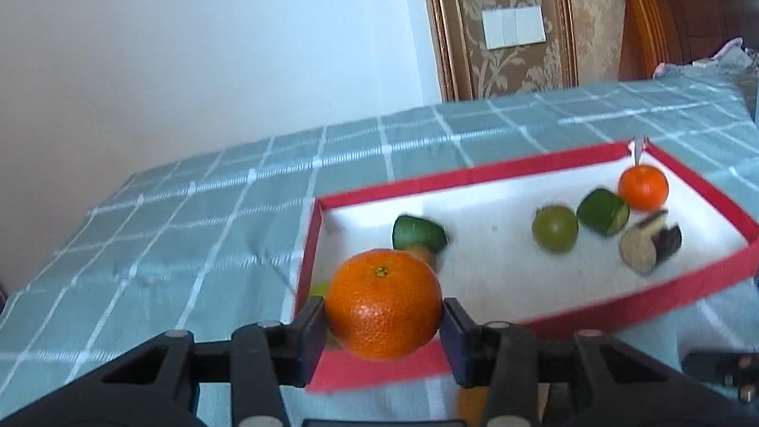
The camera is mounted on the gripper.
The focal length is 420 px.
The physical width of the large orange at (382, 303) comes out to 3.9 centimetres.
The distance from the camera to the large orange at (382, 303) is 12.9 centimetres.
